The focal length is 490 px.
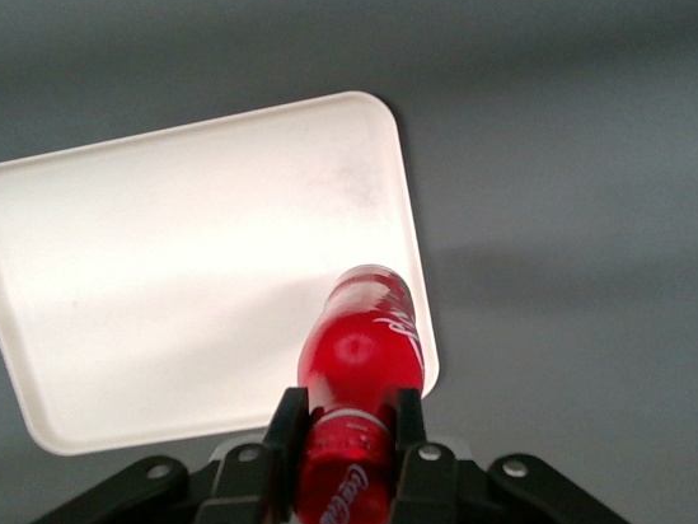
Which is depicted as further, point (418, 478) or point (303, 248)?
point (303, 248)

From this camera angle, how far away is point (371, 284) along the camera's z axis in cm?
25.5

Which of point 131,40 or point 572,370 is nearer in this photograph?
point 131,40

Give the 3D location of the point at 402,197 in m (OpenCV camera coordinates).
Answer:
(0.044, -0.052, 0.396)

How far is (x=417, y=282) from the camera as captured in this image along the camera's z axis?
41.1 centimetres

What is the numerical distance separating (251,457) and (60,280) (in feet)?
1.317

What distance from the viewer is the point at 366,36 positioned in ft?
1.227

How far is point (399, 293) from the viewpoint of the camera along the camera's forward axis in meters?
0.260

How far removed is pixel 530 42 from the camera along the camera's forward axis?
0.364 meters

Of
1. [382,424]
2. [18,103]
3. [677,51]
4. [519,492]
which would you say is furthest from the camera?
[18,103]

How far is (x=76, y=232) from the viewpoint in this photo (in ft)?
1.405

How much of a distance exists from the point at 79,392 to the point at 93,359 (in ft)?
0.119

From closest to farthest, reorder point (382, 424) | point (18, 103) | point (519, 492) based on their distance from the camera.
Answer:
point (519, 492), point (382, 424), point (18, 103)

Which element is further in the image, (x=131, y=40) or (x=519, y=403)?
(x=519, y=403)

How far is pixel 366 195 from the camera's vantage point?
0.399 m

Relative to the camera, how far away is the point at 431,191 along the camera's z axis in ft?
1.297

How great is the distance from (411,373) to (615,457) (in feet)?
1.175

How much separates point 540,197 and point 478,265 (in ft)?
0.245

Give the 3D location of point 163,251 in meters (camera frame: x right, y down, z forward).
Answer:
(-0.157, -0.009, 0.425)

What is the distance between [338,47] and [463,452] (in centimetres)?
36.3

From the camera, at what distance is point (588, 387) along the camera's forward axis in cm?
42.1

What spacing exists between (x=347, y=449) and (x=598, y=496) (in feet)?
1.404

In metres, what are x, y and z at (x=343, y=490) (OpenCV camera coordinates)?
(-0.001, 0.056, 0.122)
